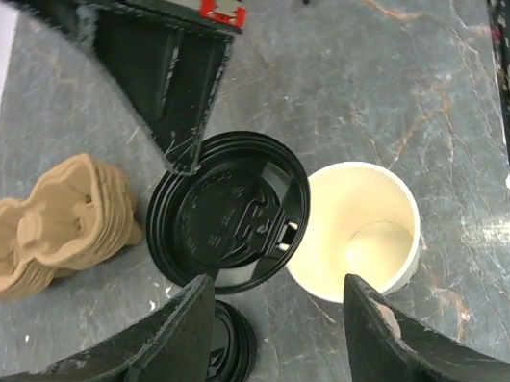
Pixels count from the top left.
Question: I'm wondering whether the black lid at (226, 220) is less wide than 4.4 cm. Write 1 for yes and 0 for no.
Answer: 0

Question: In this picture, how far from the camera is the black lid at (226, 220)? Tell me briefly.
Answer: The range from the camera to the black lid at (226, 220) is 22.8 cm.

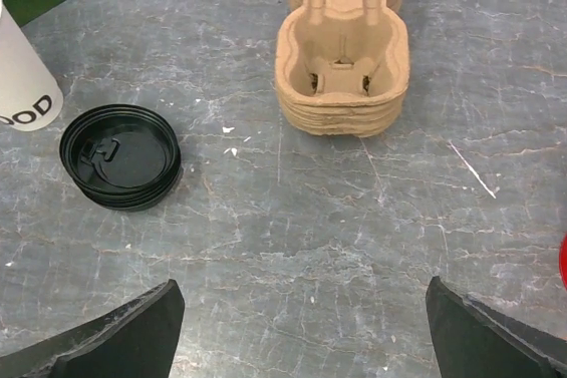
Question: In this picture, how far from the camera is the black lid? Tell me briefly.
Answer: The range from the camera to the black lid is 37.3 cm.

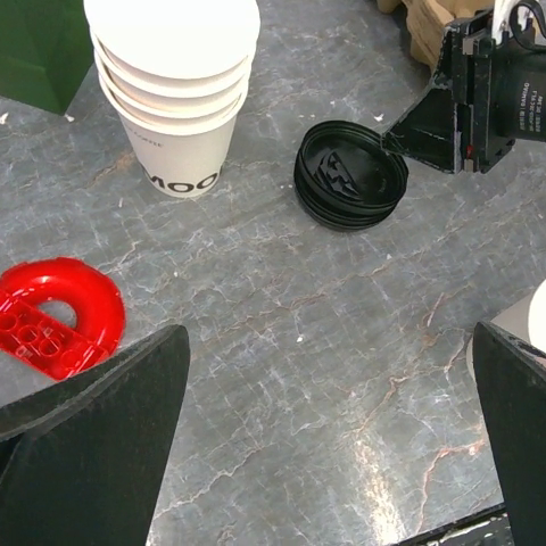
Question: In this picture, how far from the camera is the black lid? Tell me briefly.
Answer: The range from the camera to the black lid is 40.0 cm.

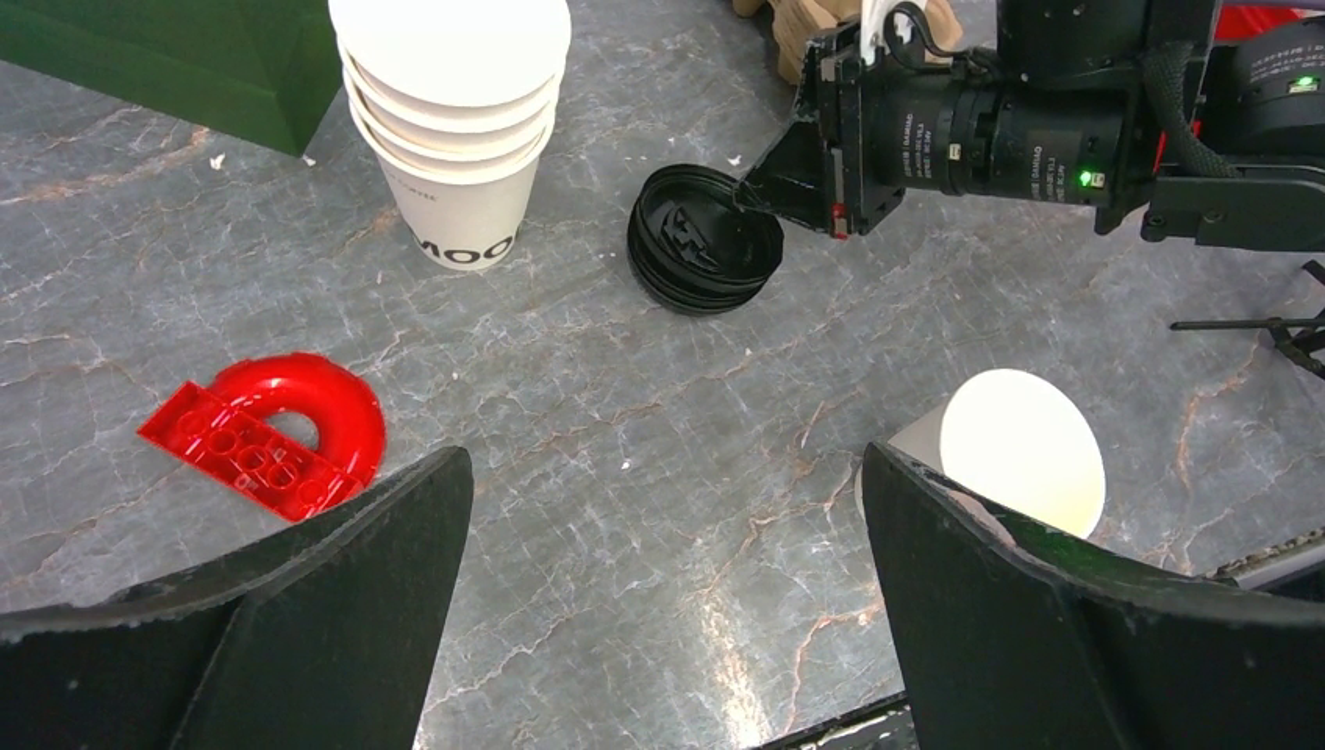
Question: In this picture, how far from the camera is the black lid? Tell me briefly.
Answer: The range from the camera to the black lid is 40.2 cm.

